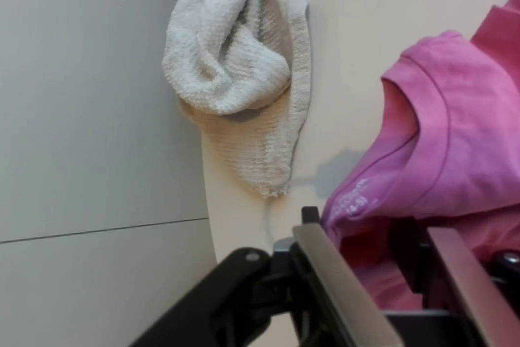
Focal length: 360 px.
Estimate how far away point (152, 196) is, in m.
0.781
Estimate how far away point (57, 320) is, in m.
0.743
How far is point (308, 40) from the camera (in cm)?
29.6
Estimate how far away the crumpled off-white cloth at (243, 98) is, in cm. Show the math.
Real size ≈ 10.9 cm
Edges: (180, 98), (309, 98)
Apparent size = 309 - 180 = 129 px
Distance = focal length * real size / apparent size = 360 * 10.9 / 129 = 30.4 cm
